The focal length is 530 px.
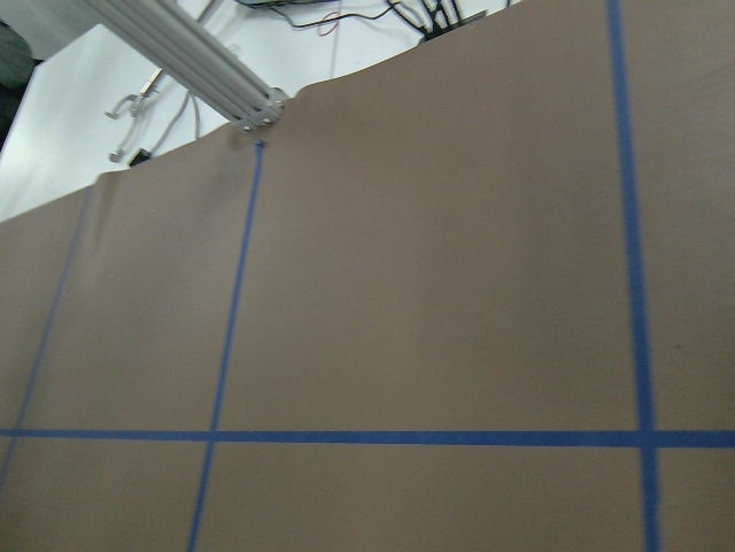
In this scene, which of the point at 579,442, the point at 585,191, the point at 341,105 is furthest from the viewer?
the point at 341,105

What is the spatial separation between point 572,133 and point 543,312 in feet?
0.471

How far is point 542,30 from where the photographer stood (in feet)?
1.481

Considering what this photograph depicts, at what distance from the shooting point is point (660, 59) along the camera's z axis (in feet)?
1.305

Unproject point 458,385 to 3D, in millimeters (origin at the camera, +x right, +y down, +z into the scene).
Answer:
(66, 80, 382)

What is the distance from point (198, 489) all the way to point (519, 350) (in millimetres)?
289

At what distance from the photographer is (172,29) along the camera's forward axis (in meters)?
0.489

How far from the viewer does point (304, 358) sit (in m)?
0.443

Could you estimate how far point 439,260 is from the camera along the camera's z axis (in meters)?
0.421

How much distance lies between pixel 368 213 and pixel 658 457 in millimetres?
281

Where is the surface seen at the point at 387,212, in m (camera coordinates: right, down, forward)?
(0.017, -0.053, 0.456)

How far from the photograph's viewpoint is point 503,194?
0.417m

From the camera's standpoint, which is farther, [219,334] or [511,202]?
[219,334]

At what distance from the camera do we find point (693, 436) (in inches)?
12.28

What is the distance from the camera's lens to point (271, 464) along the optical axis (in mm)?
424

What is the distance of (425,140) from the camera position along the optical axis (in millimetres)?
466

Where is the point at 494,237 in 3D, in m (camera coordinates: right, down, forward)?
(0.097, -0.028, 0.408)

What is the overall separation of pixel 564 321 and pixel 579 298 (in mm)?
19

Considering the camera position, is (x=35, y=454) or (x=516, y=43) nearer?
(x=516, y=43)

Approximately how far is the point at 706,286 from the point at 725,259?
0.021 m

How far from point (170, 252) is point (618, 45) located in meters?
0.457

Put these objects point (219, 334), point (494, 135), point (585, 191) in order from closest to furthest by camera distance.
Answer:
point (585, 191) → point (494, 135) → point (219, 334)

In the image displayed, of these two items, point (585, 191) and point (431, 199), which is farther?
point (431, 199)
